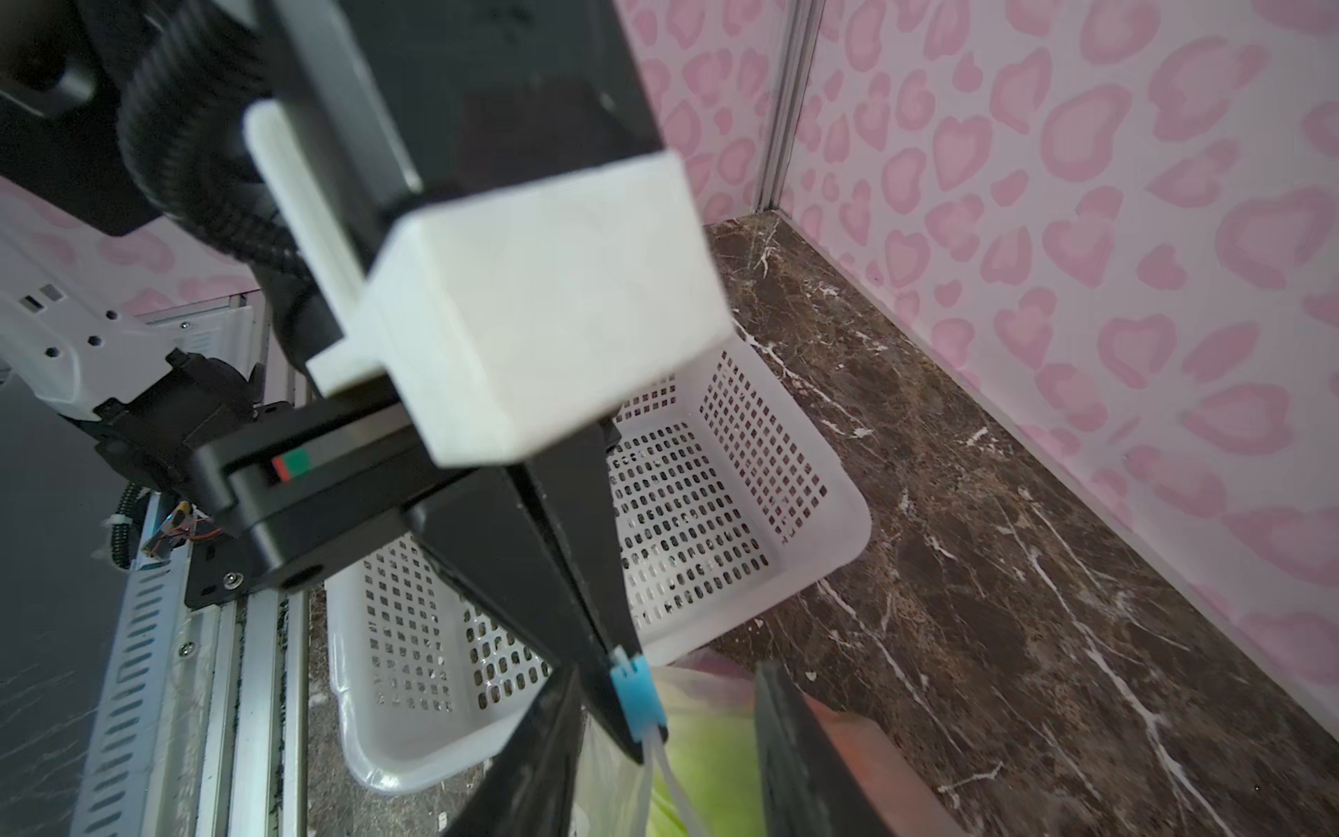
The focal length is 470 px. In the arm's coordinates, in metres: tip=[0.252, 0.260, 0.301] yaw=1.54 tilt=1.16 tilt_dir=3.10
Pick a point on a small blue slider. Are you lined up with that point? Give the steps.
Small blue slider: at (634, 687)
Going straight down, the gripper lands at: (657, 709)
Error right in the image ≈ -0.005 m
Error up in the image ≈ 0.004 m
Image right, in the arm's axes = (cos(yaw), sin(yaw)) = (cos(1.54), sin(1.54)) = (0.031, 1.000)
Image up, in the arm's axes = (-sin(yaw), cos(yaw)) = (-1.000, 0.031)
Move = error right × image right + error up × image up = -0.005 × (0.031, 1.000) + 0.004 × (-1.000, 0.031) = (-0.004, -0.005) m
Goal = tip + move = (0.252, 0.260) + (-0.004, -0.005) = (0.248, 0.255) m
Distance to move = √((-0.004)² + (-0.005)²) = 0.006 m
Lined up (within 0.02 m)? 0.006 < 0.02, so yes
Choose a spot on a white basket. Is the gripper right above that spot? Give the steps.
White basket: at (741, 510)
Going straight down, the gripper lands at: (657, 709)
Error right in the image ≈ 0.087 m
Error up in the image ≈ 0.203 m
Image right, in the arm's axes = (cos(yaw), sin(yaw)) = (cos(1.54), sin(1.54)) = (0.031, 1.000)
Image up, in the arm's axes = (-sin(yaw), cos(yaw)) = (-1.000, 0.031)
Move = error right × image right + error up × image up = 0.087 × (0.031, 1.000) + 0.203 × (-1.000, 0.031) = (-0.200, 0.093) m
Goal = tip + move = (0.252, 0.260) + (-0.200, 0.093) = (0.052, 0.353) m
Distance to move = √((-0.200)² + 0.093²) = 0.221 m
Lined up (within 0.02 m)? 0.221 ≥ 0.02, so no
